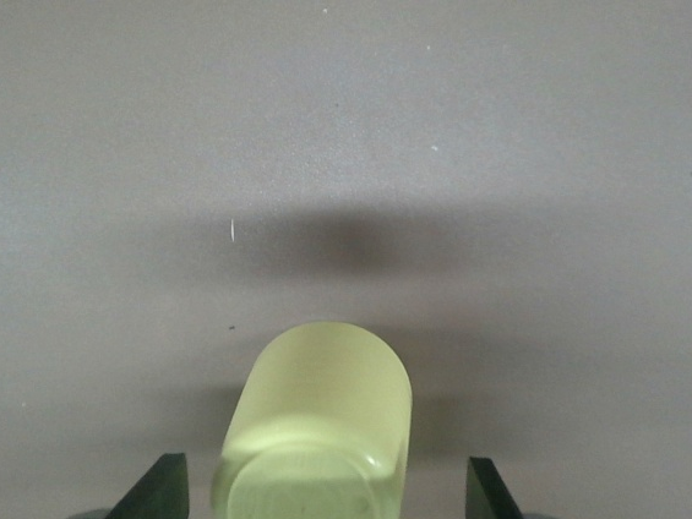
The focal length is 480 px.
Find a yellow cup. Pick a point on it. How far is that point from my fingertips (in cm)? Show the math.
Where the fingertips would meet: pixel (331, 468), depth: about 16.4 cm
Yellow cup: pixel (306, 496), depth: about 13.3 cm
Ahead = object depth - fingertip depth = 13.3 - 16.4 = -3.1 cm
Right of the fingertips: about -0.5 cm
Down from the fingertips: about -0.3 cm
Distance = sqrt(ahead^2 + right^2 + down^2) = sqrt((-3.1)^2 + (-0.5)^2 + (-0.3)^2) = 3.2 cm
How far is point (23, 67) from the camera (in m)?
0.195
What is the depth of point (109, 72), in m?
0.194
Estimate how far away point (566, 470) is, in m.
0.222
